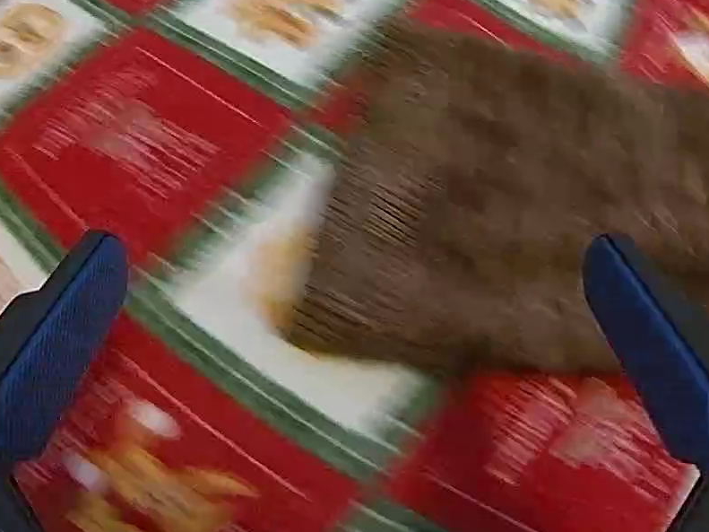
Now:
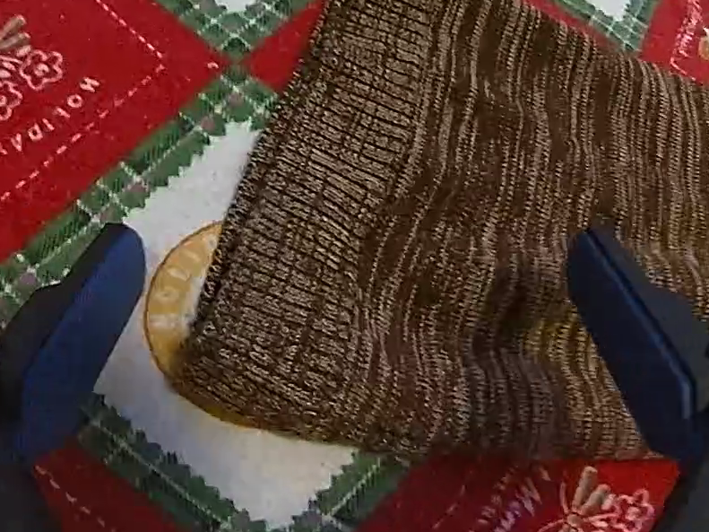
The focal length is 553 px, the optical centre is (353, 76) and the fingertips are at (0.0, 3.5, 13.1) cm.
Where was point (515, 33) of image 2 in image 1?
[510, 73]
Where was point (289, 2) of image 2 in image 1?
[339, 71]
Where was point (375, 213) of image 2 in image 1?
[414, 206]
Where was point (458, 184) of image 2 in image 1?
[474, 181]
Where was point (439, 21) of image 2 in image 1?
[448, 72]
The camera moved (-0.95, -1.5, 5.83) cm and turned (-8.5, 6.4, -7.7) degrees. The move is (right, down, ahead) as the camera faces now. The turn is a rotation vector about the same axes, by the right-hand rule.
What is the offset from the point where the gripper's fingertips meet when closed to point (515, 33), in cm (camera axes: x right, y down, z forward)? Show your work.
In image 1: (510, 73)
Lens distortion: small
Corrected for the turn = (510, 73) rotated by (8.5, -6.4, 7.7) degrees = (451, 8)
Shift in x = 451 - 515 = -64 px
Pixels from centre = 451 - 353 = 98 px
Depth = (focal length * move right - pixels from centre * move ahead) / shift = (553 * (-0.95) - 98 * 5.83) / (-64) = (-525.35 - 571.34) / (-64) = -1096.69 / (-64) = 17.1 cm
Right of the camera: about 5.2 cm
Down from the camera: about -1.4 cm
From the fingertips = (right, down, depth) - fingertips = (5.2, -1.4, 17.1) - (0.0, 3.5, 13.1) = (5.2, -4.9, 4.0) cm
Between the fingers? no
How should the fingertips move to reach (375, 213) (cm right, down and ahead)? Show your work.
In image 1: (414, 206)
Lens distortion: small
Corrected for the turn = (414, 206) rotated by (8.5, -6.4, 7.7) degrees = (339, 124)
Shift in y = 124 - 213 = -89 px
Pixels from centre = 124 - 76 = 48 px
Depth = (focal length * move down - pixels from centre * move ahead) / shift = (553 * (-1.5) - 48 * 5.83) / (-89) = (-829.5 - 279.84) / (-89) = -1109.34 / (-89) = 12.5 cm
Right of the camera = (x - centre x) * depth / focal length = (375 - 353) * 12.5 / 553 = 0.5 cm
Down from the camera = (y - centre y) * depth / focal length = (213 - 76) * 12.5 / 553 = 3.1 cm
From the fingertips = (right, down, depth) - fingertips = (0.5, 3.1, 12.5) - (0.0, 3.5, 13.1) = (0.5, -0.4, -0.6) cm
Between the fingers? yes
